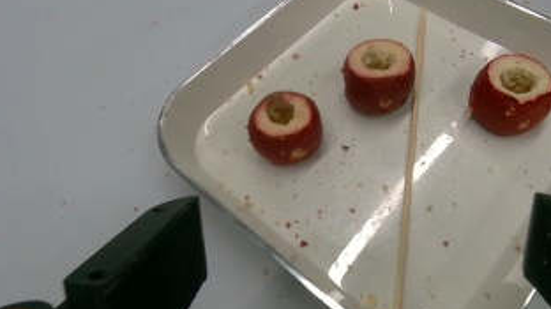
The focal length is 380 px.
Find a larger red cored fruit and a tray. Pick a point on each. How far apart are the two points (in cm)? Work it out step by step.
Larger red cored fruit: pixel (285, 126), depth ≈ 14.4 cm
Tray: pixel (315, 209), depth ≈ 14.7 cm
Offset in the image plane ≈ 3.3 cm
Depth offset = 14.7 - 14.4 = 0.3 cm
Total distance = √(offset in the image plane² + depth offset²) = √(3.3² + 0.3²) = 3.3 cm
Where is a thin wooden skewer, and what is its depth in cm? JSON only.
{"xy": [422, 20], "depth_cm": 18.9}
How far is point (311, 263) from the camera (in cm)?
13.7
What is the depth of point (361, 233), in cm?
14.2
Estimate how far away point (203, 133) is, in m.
0.167
